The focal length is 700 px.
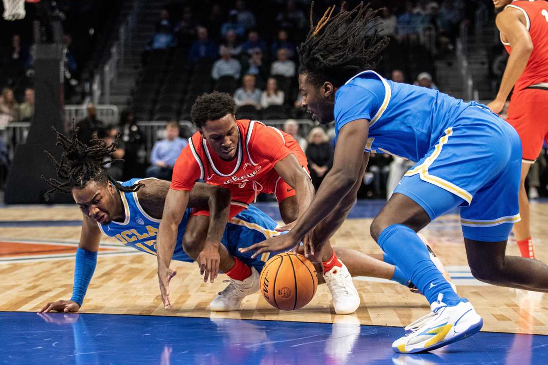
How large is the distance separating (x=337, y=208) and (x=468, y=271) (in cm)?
230

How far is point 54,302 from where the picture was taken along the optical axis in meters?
4.04

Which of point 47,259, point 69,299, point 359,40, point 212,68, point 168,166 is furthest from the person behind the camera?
point 212,68

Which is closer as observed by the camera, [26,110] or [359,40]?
[359,40]

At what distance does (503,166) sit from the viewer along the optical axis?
316 centimetres

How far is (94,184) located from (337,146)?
4.97ft

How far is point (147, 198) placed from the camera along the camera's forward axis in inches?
164

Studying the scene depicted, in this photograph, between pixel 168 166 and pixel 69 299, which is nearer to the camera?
pixel 69 299

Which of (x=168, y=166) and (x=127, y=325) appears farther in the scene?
(x=168, y=166)

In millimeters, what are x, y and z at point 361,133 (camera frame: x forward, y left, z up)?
(3035, -376, 211)

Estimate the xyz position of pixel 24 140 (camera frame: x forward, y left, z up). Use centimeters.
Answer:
(1312, 464, 78)

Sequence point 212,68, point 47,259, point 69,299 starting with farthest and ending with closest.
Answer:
point 212,68 → point 47,259 → point 69,299

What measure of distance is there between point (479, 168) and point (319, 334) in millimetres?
1117

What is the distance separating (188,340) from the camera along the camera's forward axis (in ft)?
11.0

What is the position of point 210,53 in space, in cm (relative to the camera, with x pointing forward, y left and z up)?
(1566, 141, 287)

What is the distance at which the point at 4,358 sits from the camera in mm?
3018

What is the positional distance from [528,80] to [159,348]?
326 centimetres

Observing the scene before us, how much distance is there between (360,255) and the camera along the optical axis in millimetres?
4415

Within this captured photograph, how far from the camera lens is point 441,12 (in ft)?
51.8

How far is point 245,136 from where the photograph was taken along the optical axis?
4160 mm

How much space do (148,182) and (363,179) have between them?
8.44 meters

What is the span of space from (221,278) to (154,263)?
1.01 meters

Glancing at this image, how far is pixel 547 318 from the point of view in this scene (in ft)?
12.4
